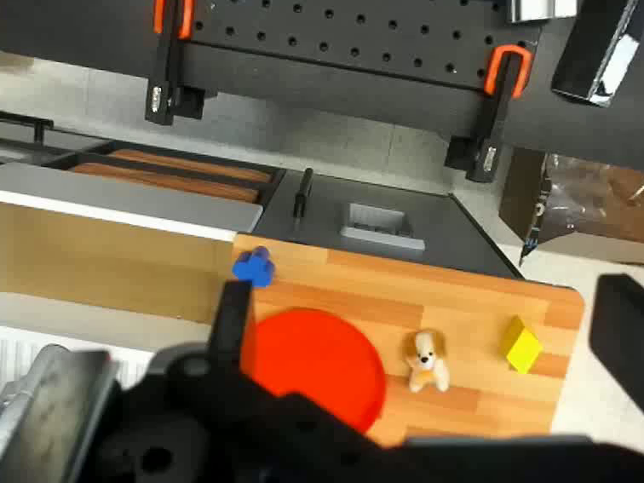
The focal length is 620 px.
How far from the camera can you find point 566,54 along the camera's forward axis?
20.18 inches

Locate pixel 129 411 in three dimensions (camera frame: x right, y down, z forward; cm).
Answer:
(-3.4, 3.0, 11.1)

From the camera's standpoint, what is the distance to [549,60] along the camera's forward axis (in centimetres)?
51.9

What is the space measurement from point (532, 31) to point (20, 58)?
1.151 metres

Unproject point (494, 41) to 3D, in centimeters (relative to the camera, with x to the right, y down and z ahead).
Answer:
(14.1, -16.4, 51.1)

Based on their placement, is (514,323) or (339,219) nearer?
(514,323)

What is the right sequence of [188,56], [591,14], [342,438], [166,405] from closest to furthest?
[342,438] < [166,405] < [591,14] < [188,56]

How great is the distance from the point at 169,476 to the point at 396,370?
64.4 centimetres

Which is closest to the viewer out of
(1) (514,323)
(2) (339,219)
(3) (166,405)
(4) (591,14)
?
(3) (166,405)

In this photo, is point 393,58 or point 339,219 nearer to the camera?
point 393,58

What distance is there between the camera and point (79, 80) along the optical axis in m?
1.304

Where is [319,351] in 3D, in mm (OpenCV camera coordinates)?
(-4, 127, 723)

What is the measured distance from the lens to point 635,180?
119.4cm

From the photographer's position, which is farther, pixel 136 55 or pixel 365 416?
pixel 365 416

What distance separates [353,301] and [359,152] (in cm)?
59.1

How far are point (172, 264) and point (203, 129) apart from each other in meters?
0.512

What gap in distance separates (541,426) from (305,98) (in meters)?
0.476

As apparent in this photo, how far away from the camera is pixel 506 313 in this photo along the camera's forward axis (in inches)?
27.59

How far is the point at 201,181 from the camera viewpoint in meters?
1.077

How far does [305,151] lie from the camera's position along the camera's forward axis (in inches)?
49.26

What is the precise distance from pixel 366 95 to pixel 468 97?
0.087 meters

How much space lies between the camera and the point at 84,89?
1309 mm

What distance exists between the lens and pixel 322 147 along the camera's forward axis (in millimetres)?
1247
